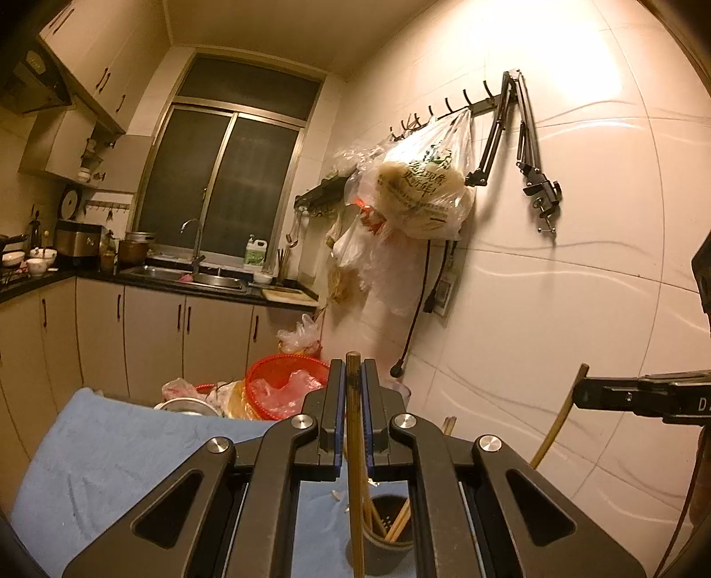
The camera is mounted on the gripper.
How far does the camera sit from the point at column 419, row 115?
Options: 467 mm | 818 mm
818 mm
Check whether the distance from the camera to the wooden chopstick at pixel column 354, row 466 exceeds 66 mm.
Options: No | Yes
Yes
Let me check the distance from the wooden chopstick at pixel column 354, row 466 to the point at column 201, row 249.
Options: 3648 mm | 1980 mm | 1074 mm | 583 mm
1980 mm
What is the direct line distance between the point at column 448, row 410 and the point at column 490, row 378?
Options: 139 mm | 88 mm
139 mm
quick q: the point at column 135, row 298 farther from cam than the point at column 201, row 249?
Options: No | Yes
No
